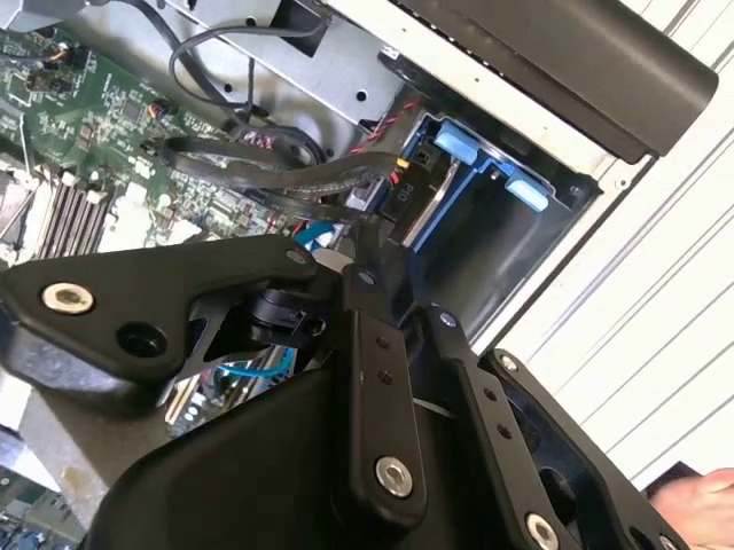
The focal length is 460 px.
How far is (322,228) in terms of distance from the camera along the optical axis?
0.249 m

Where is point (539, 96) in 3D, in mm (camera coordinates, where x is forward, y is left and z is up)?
(146, -56, 57)

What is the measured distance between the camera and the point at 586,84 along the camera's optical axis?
143 millimetres

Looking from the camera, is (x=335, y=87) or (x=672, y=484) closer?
(x=335, y=87)

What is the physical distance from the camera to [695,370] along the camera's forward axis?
0.358 meters

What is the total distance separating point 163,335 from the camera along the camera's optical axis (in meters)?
0.074

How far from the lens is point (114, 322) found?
0.071 m

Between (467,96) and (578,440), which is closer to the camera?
(578,440)

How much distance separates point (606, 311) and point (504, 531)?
326 millimetres

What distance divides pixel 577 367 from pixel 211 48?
0.363 m

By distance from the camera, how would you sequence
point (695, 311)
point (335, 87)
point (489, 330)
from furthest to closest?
1. point (695, 311)
2. point (335, 87)
3. point (489, 330)

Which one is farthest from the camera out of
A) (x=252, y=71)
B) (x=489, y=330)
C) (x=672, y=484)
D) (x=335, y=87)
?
(x=672, y=484)

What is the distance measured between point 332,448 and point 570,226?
5.22 inches

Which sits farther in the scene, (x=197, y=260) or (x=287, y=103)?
(x=287, y=103)

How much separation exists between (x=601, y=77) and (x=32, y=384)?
165 mm

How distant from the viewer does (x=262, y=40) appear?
213mm

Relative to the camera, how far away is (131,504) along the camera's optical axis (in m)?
0.054

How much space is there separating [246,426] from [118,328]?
0.025 m

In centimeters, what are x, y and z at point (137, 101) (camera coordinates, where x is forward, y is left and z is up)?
(30.9, 15.7, 11.8)

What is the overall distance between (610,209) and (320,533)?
0.477 feet

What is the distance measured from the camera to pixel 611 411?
0.381m

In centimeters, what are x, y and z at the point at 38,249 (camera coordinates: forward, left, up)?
(35.7, 26.0, 1.9)

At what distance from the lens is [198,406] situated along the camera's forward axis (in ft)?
1.284
